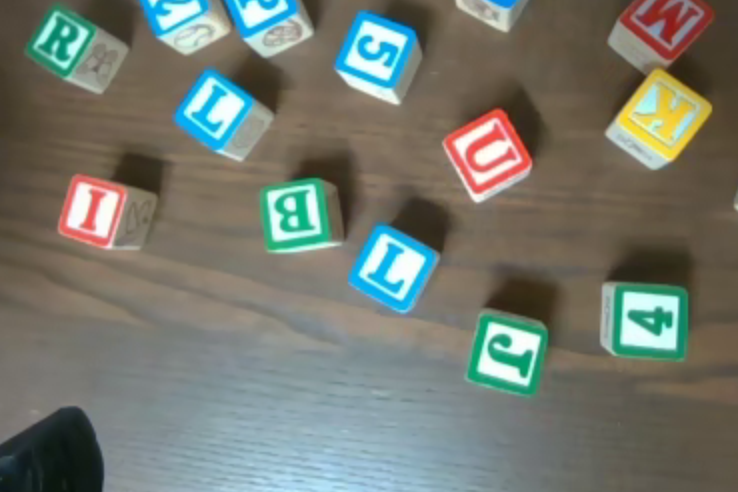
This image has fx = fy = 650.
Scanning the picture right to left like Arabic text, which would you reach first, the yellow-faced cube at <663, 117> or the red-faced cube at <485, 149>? the yellow-faced cube
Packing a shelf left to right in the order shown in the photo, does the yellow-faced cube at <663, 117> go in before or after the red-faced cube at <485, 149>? after
